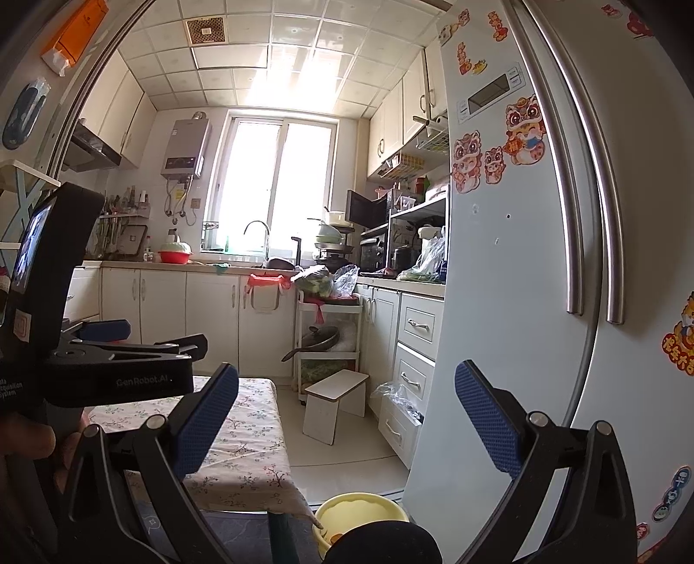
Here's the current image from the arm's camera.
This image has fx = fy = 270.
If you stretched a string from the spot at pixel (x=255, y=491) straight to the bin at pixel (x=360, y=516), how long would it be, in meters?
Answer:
Around 0.359 m.
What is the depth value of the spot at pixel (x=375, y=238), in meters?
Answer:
Around 1.842 m.
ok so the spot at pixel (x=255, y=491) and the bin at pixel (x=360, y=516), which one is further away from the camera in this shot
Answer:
The bin at pixel (x=360, y=516).
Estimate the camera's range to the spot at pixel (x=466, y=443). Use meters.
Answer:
Around 0.455 m.
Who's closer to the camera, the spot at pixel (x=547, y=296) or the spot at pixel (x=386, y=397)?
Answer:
The spot at pixel (x=547, y=296).
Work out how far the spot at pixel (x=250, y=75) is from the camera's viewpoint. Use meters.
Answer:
Around 1.496 m.
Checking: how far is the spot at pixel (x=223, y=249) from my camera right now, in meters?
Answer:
Around 2.076 m.
